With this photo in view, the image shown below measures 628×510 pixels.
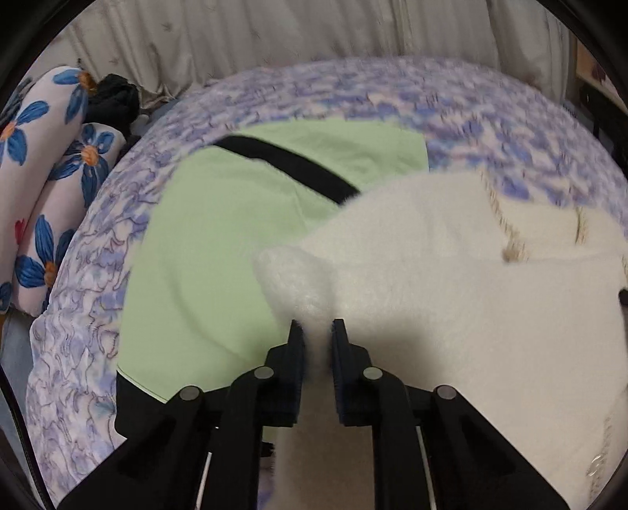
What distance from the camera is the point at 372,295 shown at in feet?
0.440

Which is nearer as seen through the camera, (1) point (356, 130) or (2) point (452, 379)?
(2) point (452, 379)

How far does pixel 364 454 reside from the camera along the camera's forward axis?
9.1cm

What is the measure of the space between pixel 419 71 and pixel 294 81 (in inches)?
14.26

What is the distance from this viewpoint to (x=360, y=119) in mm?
312

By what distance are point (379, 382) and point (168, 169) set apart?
1.474 feet

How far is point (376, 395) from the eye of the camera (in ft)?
0.227

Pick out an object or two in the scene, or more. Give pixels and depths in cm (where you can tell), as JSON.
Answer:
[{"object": "blue-flowered bedspread", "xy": [490, 114], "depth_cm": 30.2}, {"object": "pale curtain", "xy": [314, 31]}, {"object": "cream fleece garment", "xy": [451, 283], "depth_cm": 13.6}]

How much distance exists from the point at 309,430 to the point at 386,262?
10.7cm

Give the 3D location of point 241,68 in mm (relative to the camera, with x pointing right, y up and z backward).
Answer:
(-325, 905, -794)

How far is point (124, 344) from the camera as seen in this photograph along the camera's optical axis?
14.2 cm

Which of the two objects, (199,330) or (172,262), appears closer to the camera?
(199,330)

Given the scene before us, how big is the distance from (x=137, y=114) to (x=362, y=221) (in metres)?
1.039

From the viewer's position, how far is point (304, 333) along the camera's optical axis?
11.8 cm

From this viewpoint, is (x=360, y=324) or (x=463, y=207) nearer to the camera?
(x=360, y=324)

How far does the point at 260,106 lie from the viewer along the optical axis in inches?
16.31

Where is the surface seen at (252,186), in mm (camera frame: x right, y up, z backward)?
(-55, 73, -210)

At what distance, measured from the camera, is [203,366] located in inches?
5.22
